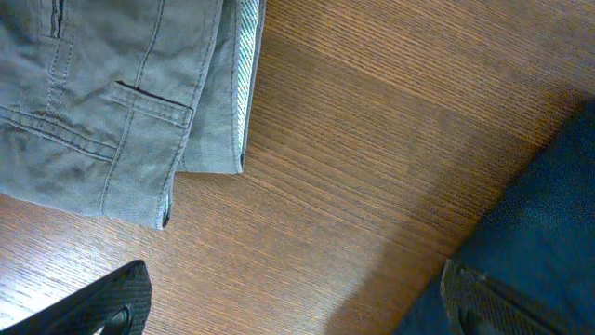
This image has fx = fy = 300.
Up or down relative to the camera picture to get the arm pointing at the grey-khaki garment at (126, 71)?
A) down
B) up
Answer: B)
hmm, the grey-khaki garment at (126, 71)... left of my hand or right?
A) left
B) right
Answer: A)
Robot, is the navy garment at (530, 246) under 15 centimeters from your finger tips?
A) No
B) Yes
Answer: A)
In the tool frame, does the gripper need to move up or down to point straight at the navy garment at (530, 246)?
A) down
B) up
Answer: A)
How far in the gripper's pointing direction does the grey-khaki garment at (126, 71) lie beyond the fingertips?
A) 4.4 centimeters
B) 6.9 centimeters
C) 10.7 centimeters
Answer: C)
